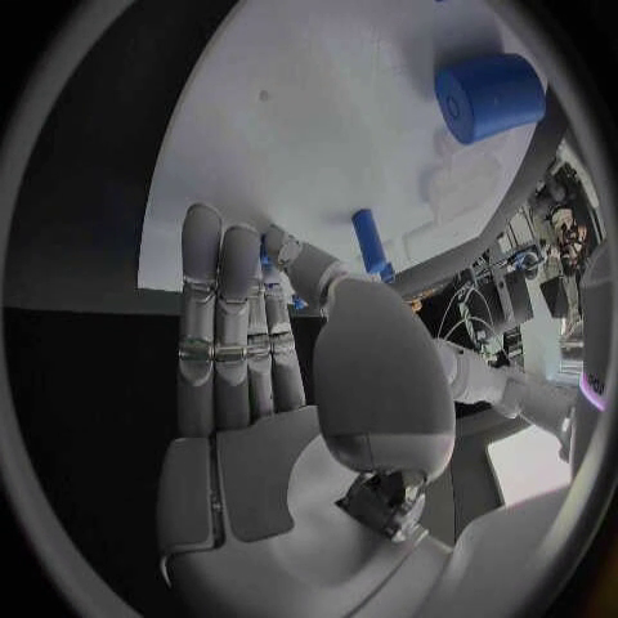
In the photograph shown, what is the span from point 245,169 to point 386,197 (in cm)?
10.6

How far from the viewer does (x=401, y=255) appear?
0.237 meters

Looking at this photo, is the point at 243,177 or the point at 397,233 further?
the point at 397,233

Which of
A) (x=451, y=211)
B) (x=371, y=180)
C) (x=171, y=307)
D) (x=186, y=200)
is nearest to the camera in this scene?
(x=186, y=200)

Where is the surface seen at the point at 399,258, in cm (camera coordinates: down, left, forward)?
(-6.4, -15.4, 24.9)

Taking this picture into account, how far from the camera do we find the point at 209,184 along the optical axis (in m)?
0.075

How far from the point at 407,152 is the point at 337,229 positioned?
80mm

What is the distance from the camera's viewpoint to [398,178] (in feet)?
0.327

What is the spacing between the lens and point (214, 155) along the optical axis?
61 millimetres

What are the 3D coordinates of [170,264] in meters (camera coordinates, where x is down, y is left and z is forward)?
(-0.031, 0.119, 0.124)

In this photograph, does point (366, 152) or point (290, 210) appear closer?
point (366, 152)

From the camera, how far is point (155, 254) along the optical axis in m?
0.104

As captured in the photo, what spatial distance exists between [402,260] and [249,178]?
0.269 meters

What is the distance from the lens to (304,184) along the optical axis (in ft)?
0.314

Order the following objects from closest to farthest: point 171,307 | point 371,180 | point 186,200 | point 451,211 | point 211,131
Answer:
1. point 211,131
2. point 186,200
3. point 371,180
4. point 451,211
5. point 171,307

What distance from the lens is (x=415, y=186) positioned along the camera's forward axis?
108mm

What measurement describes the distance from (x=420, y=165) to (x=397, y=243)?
0.118 meters

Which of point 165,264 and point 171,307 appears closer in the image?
point 165,264

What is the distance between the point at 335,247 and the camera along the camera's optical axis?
179mm

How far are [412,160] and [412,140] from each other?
15 millimetres

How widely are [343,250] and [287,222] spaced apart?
0.084 m

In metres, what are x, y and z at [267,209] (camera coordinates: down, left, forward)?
(-0.053, 0.025, 0.107)

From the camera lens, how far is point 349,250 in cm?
19.2
